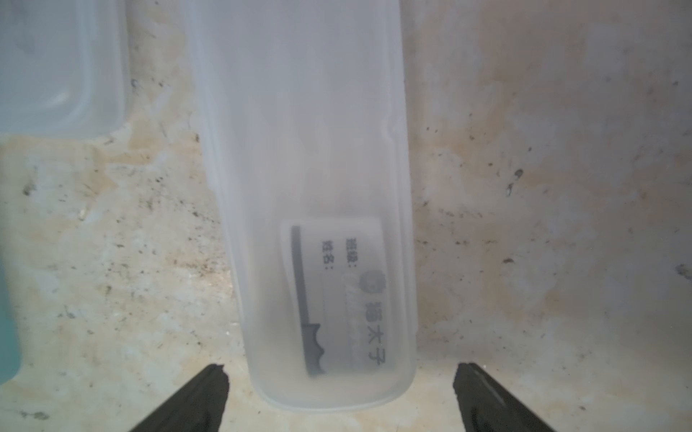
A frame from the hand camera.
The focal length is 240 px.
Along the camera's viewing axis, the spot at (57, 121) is 94 mm out.
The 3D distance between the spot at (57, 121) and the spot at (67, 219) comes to 44 mm.
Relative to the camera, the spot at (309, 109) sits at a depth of 102 mm.
